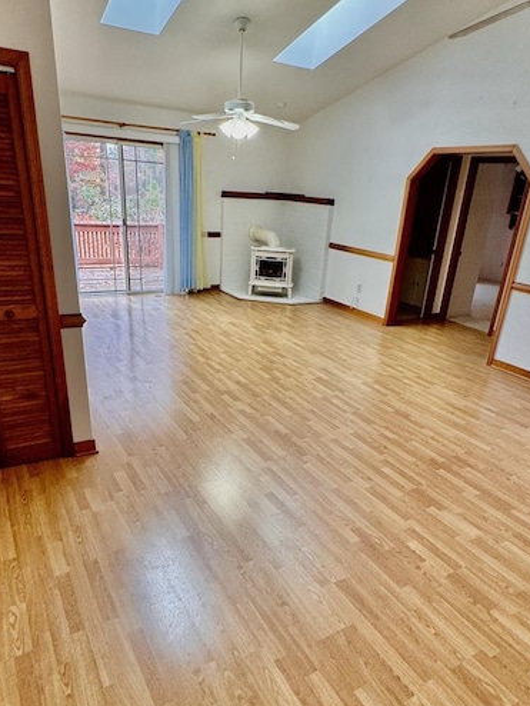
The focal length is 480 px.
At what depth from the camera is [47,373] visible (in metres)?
2.67

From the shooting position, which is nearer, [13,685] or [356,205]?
[13,685]

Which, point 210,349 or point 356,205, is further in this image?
point 356,205

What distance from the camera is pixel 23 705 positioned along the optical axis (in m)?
1.38

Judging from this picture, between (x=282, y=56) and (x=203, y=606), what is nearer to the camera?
(x=203, y=606)

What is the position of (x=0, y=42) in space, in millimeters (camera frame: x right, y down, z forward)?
(-1140, -1312, 2247)

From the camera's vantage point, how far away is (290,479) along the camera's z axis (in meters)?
2.69

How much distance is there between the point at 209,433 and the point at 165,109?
514cm

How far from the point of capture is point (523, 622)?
1767 millimetres

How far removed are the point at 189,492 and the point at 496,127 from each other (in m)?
4.41

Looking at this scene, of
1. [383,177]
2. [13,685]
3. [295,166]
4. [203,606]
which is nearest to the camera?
[13,685]

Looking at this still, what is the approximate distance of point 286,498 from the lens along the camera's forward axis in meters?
2.52

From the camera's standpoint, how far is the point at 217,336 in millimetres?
5367

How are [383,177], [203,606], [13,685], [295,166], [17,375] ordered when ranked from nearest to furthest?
[13,685] < [203,606] < [17,375] < [383,177] < [295,166]

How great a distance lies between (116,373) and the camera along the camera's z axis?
4150 millimetres

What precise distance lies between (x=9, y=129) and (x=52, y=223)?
424mm

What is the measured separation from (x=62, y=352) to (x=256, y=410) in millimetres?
1459

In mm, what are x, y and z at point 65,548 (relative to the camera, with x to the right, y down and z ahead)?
(-896, 890, 2064)

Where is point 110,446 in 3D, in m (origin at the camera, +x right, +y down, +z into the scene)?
(-0.97, 0.61, 2.96)

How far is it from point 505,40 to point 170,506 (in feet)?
16.1

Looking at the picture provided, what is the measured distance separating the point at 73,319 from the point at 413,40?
180 inches

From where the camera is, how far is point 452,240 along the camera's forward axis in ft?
21.2

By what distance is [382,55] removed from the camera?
5.39 m
